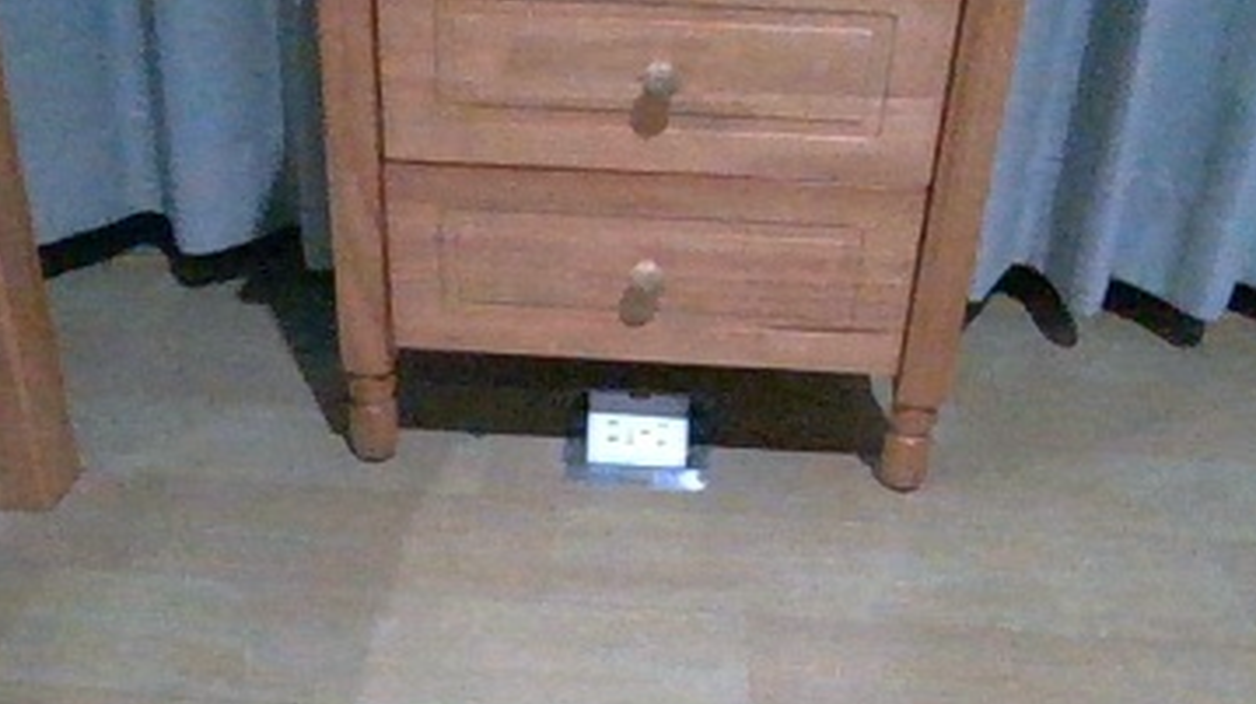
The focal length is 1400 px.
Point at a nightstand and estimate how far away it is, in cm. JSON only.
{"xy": [673, 19], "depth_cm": 88.3}
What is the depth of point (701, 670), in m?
0.915
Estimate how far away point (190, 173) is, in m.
1.212
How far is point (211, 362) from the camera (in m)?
1.257
